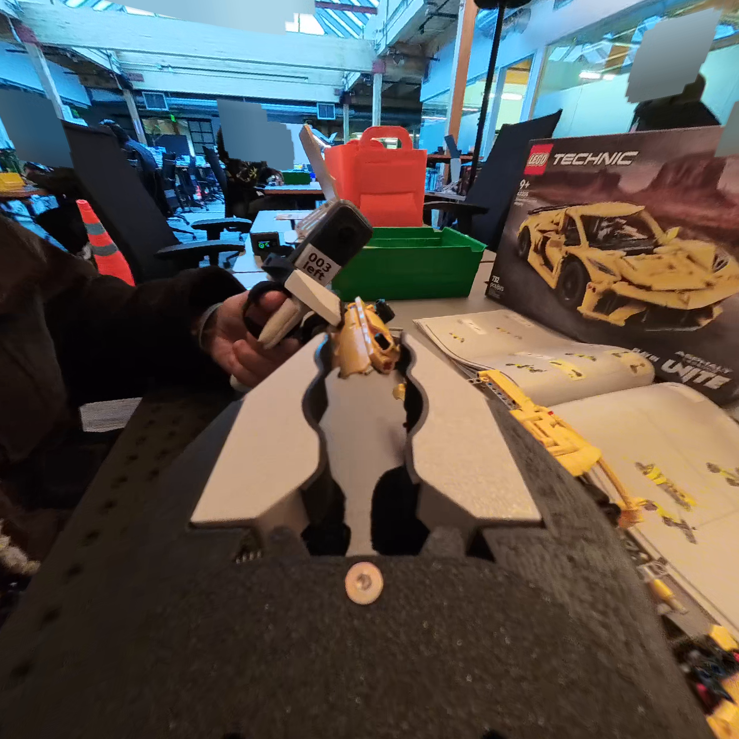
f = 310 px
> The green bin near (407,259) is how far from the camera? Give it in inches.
It's 22.3 inches away.
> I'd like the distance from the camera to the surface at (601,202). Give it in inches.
16.6 inches, roughly.
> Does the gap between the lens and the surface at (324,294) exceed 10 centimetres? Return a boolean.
True
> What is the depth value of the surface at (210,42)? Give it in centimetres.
I'd say 484.4 centimetres.
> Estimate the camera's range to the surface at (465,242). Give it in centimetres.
Around 65.3 centimetres.
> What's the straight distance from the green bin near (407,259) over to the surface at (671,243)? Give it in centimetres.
I'd say 35.3 centimetres.
